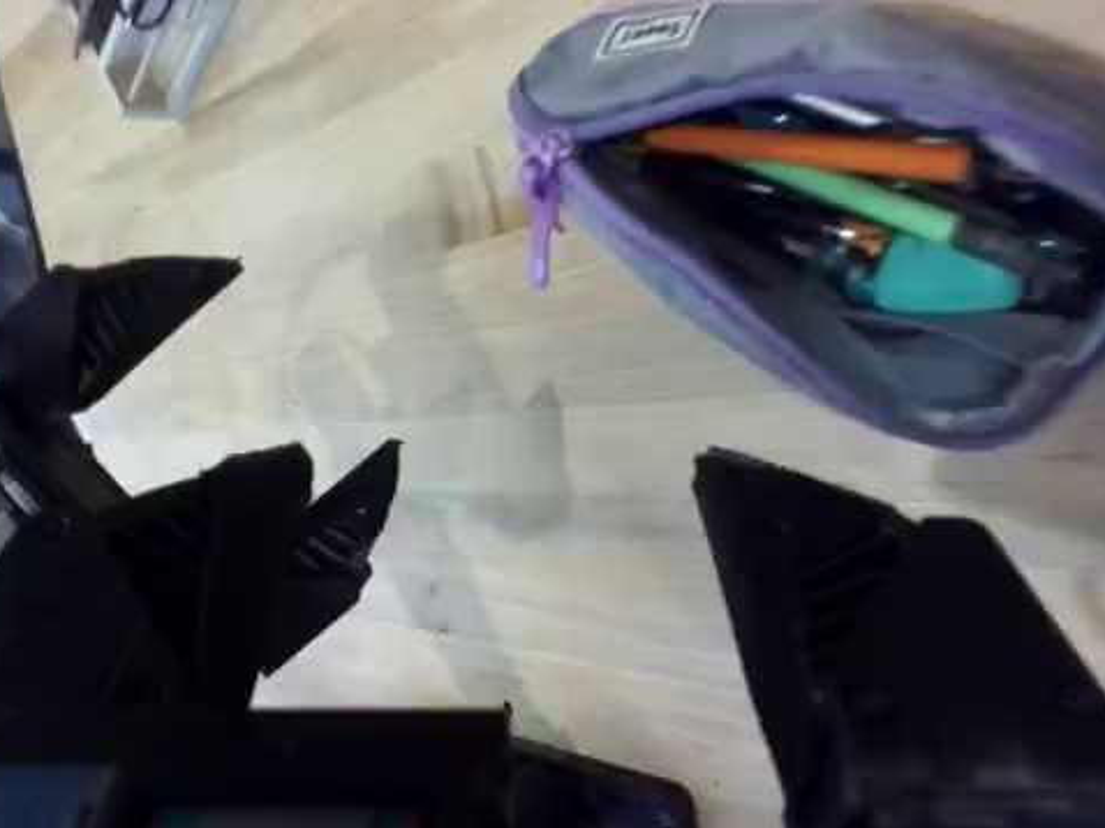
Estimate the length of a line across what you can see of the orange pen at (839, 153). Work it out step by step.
Real size ≈ 10.4 cm
Opposite edges: (643, 137), (973, 165)
Size in the image = sqrt((973 - 643)^2 + (165 - 137)^2) = 331 px
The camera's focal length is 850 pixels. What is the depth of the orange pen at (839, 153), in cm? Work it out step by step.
Distance = focal length * real size / size in the image = 850 * 10.4 / 331 = 26.7 cm
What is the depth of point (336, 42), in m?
0.474
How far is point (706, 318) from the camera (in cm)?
26.6
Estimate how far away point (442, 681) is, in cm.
55.2
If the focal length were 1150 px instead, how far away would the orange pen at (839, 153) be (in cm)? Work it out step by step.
Distance = focal length * real size / size in the image = 1150 * 10.4 / 331 = 36.1 cm
